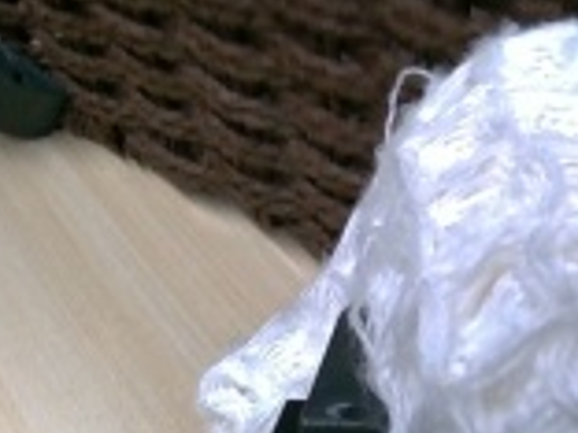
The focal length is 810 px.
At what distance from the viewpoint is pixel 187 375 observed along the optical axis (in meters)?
0.18

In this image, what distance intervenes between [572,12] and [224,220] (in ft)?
0.43

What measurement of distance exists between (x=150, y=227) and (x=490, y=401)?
0.519ft

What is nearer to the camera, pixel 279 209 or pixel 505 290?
pixel 505 290

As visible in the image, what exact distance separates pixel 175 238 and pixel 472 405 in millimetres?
151

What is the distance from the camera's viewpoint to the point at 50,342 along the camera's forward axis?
19.3 centimetres

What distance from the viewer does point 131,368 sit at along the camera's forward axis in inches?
7.24

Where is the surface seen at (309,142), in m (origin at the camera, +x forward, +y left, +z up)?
(0.163, -0.005, 0.014)

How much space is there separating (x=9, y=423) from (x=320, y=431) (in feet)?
0.41

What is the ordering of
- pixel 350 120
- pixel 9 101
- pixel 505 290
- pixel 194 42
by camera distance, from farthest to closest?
pixel 9 101
pixel 194 42
pixel 350 120
pixel 505 290

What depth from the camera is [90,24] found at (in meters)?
0.20

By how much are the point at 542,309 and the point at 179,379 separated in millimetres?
126

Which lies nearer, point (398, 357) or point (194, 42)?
point (398, 357)

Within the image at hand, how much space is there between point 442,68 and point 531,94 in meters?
0.04

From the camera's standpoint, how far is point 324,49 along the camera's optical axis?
0.467ft

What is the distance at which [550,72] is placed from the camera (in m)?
0.08

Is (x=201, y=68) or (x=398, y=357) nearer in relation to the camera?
(x=398, y=357)

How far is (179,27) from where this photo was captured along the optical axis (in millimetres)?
171

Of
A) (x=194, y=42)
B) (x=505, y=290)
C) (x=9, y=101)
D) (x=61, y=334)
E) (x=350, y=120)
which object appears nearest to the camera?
(x=505, y=290)

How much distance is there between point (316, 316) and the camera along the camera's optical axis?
10.7cm

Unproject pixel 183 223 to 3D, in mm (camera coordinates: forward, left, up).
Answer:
(213, 25, -2)

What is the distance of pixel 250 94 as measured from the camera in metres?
0.17

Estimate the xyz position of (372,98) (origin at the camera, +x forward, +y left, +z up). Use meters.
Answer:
(0.141, -0.015, 0.020)
